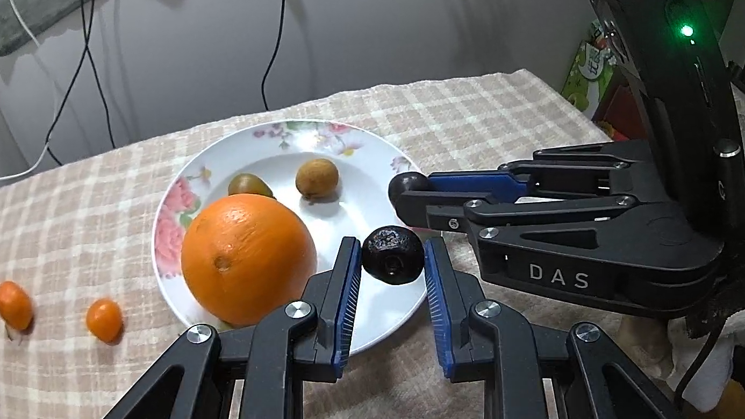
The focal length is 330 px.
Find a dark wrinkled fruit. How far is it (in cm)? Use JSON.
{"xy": [392, 253], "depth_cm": 11.9}
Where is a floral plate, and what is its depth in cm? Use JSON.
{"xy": [291, 138], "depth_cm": 24.4}
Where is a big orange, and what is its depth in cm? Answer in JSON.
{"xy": [248, 259], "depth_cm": 11.5}
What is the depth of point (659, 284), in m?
0.063
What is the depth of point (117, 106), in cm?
35.0
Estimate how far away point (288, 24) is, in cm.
41.1
